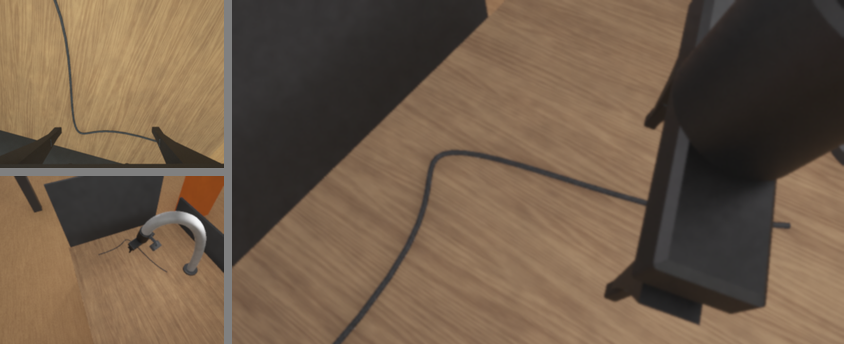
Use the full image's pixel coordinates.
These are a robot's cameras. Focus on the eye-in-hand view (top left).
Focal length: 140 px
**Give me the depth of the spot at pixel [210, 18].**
roughly 304 millimetres

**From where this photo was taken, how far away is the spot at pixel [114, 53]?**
roughly 356 millimetres

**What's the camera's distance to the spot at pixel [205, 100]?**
roughly 391 millimetres

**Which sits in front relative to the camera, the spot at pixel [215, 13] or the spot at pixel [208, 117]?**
the spot at pixel [215, 13]

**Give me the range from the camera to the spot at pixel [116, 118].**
roughly 447 millimetres

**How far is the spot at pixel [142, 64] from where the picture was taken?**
roughly 362 millimetres

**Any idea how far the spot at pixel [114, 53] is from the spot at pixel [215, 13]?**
roughly 233 millimetres

